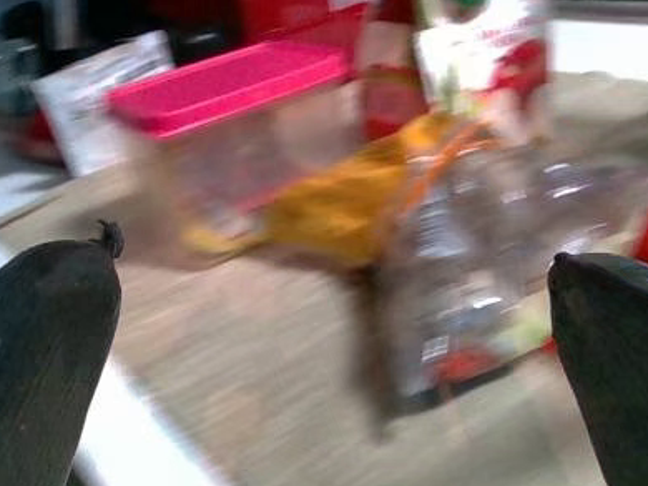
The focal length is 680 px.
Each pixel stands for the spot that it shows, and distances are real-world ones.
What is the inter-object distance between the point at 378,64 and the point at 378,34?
0.044ft

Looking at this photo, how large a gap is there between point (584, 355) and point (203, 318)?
0.157 meters

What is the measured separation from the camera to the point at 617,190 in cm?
19.0

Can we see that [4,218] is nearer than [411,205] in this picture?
No

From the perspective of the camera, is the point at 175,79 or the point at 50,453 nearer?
the point at 50,453

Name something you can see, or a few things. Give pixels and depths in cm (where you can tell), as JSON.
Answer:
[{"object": "crumpled clear plastic bag", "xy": [472, 268]}, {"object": "pink lid", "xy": [223, 112], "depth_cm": 23.7}]

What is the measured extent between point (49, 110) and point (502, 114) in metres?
0.216

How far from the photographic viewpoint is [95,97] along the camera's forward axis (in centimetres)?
33.1

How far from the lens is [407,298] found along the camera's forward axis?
0.182m

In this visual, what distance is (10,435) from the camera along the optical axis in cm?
6.3

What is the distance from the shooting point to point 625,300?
83 mm

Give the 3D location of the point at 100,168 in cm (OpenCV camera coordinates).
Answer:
(-11.9, -3.9, 34.8)

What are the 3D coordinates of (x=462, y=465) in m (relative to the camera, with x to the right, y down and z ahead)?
(0.033, 0.053, 0.164)

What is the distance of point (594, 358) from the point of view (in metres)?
0.091

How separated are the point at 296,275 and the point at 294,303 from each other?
0.018m

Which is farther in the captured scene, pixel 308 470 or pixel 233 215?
pixel 233 215

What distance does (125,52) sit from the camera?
33.7cm

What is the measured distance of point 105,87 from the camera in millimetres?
332
